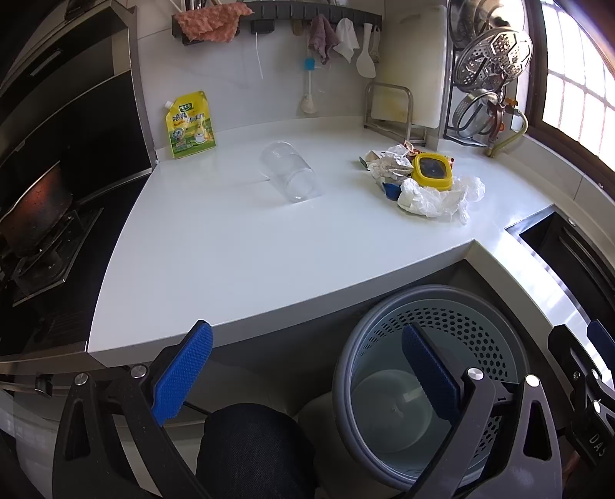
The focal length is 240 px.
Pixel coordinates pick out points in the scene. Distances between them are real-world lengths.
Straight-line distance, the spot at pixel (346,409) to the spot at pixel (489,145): 88 centimetres.
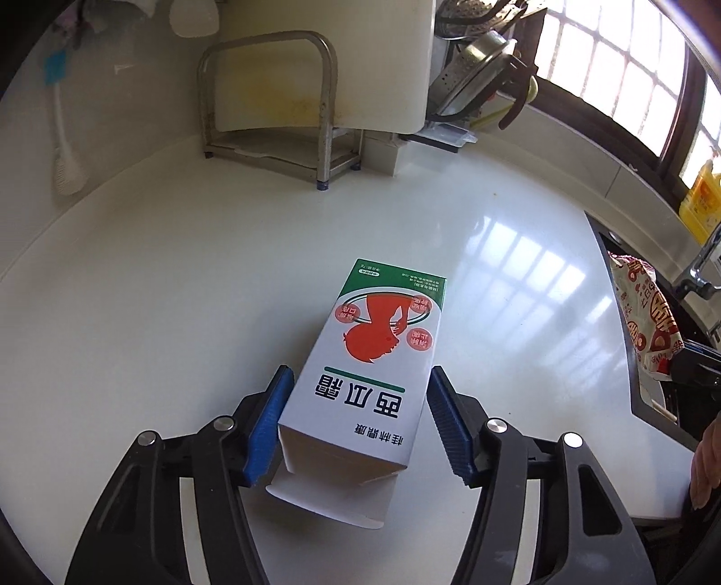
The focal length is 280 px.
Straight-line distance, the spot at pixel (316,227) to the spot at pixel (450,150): 20 centimetres.
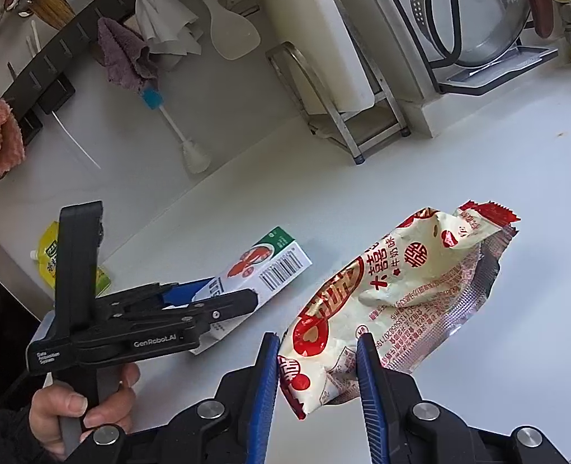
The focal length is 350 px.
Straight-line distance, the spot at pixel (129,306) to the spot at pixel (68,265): 8 centimetres.
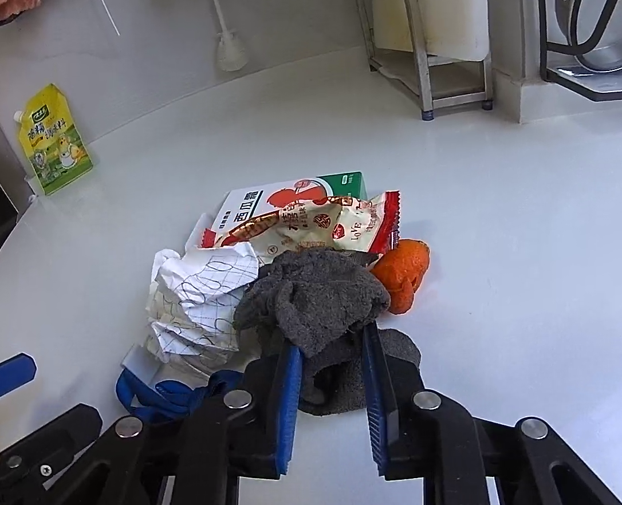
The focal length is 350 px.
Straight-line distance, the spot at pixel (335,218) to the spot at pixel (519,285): 11 centimetres.
